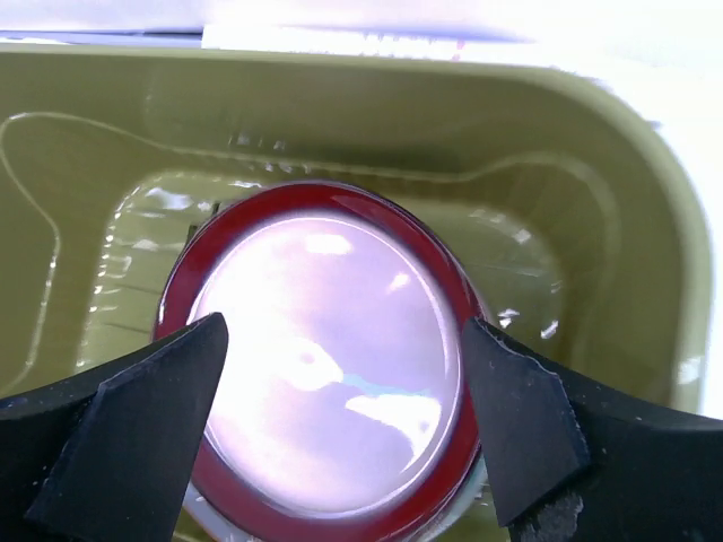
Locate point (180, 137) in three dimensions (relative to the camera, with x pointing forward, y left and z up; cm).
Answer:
(28.2, 11.6, 9.0)

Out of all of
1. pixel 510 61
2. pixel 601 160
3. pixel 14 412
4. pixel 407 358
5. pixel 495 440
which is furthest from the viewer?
pixel 510 61

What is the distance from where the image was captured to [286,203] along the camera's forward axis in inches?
9.87

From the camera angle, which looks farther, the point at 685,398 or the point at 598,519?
the point at 685,398

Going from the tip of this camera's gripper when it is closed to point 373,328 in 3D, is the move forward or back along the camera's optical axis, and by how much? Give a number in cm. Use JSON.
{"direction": "forward", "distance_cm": 8.5}

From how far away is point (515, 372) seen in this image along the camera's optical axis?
10.0 centimetres

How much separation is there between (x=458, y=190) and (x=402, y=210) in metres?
0.049

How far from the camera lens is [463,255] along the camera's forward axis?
29.0 centimetres

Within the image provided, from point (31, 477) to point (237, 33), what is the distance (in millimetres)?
405

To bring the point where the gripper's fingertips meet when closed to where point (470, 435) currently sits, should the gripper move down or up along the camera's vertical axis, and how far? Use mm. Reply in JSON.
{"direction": "down", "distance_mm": 60}

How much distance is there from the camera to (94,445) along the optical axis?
7.7 centimetres

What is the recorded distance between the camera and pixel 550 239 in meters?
0.262

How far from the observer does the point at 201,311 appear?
0.847 ft

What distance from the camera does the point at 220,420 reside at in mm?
250

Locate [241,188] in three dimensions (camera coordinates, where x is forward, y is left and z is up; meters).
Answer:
(0.335, 0.092, 0.068)

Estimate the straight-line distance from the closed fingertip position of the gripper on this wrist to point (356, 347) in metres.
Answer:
0.089

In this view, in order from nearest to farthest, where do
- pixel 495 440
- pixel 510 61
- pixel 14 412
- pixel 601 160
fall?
1. pixel 14 412
2. pixel 495 440
3. pixel 601 160
4. pixel 510 61

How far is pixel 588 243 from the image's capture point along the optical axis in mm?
212

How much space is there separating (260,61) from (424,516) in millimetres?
219

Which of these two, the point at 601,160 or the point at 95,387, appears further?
the point at 601,160

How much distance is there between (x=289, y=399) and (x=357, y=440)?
1.70 inches

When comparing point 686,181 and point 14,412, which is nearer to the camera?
point 14,412

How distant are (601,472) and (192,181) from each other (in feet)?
1.126

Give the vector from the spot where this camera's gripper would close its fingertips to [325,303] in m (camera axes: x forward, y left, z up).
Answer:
(0.093, 0.013, 0.003)

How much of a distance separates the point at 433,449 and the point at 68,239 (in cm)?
29.8

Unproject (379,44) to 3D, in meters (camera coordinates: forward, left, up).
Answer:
(0.344, -0.013, 0.183)

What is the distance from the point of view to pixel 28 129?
265 millimetres
